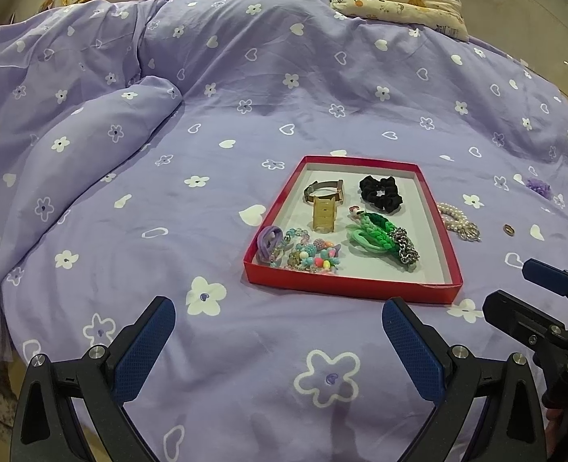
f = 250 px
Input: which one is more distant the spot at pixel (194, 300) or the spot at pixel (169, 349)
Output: spot at pixel (194, 300)
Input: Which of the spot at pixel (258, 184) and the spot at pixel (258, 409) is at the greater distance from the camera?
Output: spot at pixel (258, 184)
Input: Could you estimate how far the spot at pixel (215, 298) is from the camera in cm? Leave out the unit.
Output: 21.7
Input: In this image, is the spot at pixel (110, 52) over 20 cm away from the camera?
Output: Yes
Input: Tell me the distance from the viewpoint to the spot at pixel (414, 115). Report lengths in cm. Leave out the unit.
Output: 53.1
